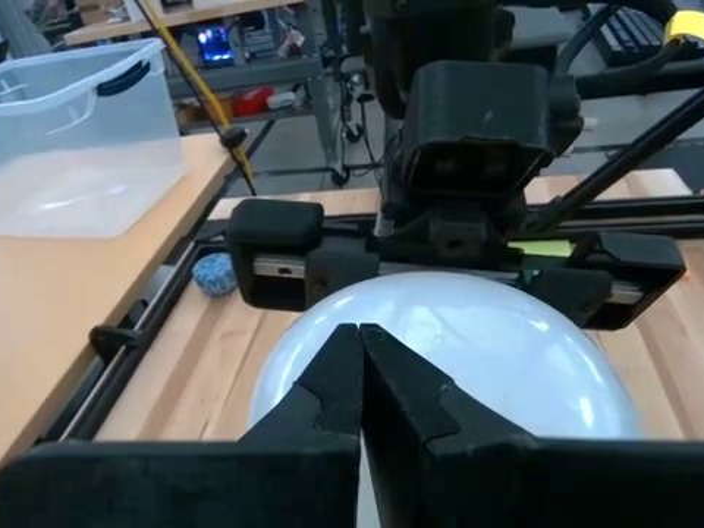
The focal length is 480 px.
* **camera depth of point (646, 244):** 8.7 in.
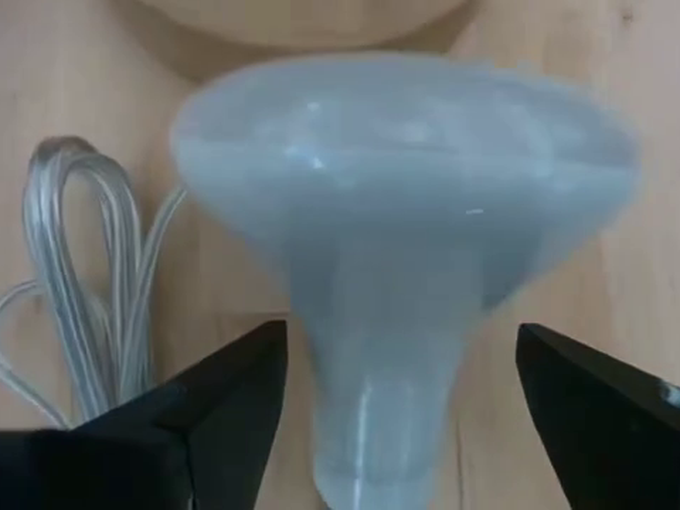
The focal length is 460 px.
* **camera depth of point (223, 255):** 5.6 in.
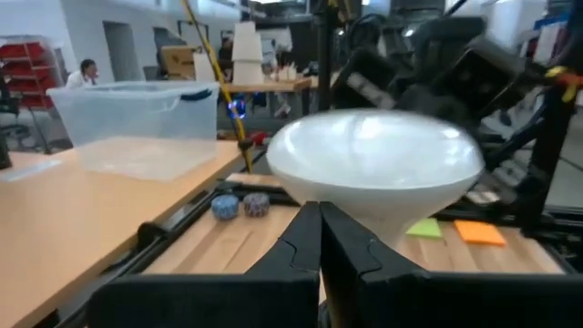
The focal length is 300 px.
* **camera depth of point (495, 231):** 21.9 in.
